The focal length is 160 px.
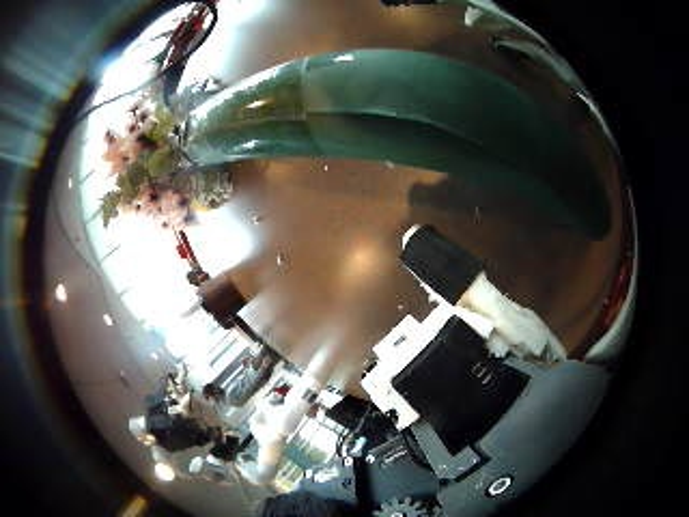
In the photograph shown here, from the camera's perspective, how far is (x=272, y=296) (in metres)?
0.24

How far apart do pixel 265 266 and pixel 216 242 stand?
171 mm

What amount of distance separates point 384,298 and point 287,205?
0.11m

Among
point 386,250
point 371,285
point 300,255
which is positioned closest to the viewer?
point 386,250

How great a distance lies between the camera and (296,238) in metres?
0.14

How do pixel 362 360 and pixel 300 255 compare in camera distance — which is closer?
pixel 300 255

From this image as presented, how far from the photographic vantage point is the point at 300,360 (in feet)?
1.34

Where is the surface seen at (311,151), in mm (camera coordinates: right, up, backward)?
(-9, 33, -46)

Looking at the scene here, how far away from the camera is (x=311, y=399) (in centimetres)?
44.0

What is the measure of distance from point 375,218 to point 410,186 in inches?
1.09

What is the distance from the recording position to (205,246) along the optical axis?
34.6 centimetres

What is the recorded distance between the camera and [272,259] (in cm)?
18.2

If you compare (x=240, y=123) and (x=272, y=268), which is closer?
(x=240, y=123)

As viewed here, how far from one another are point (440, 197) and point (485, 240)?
3.4 cm

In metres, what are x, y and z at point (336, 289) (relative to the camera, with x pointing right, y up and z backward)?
(-0.002, -0.033, -0.149)

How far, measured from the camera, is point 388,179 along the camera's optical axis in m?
0.08

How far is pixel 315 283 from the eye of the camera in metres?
0.16

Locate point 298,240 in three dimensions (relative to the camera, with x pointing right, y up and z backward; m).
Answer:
(-0.037, 0.013, -0.141)

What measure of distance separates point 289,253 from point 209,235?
10.07 inches

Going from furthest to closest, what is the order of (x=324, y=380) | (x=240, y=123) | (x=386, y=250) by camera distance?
(x=324, y=380) > (x=386, y=250) > (x=240, y=123)

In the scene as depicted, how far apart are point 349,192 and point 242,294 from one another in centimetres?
37.2

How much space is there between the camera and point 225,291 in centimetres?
34.9

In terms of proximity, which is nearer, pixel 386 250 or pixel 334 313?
pixel 386 250
